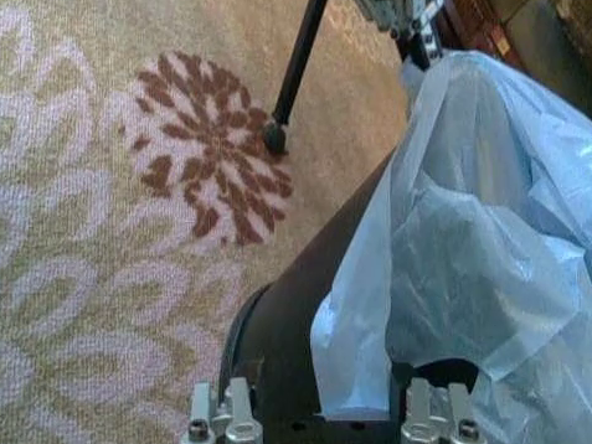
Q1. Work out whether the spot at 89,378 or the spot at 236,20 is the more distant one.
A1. spot at 236,20

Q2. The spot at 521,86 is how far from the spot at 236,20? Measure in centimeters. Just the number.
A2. 46.3

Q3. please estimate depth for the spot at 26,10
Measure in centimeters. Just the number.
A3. 41.6

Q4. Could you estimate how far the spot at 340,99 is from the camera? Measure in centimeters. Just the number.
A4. 70.6

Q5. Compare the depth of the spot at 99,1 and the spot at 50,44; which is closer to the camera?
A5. spot at 50,44

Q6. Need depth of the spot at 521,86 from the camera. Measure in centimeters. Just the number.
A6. 26.6

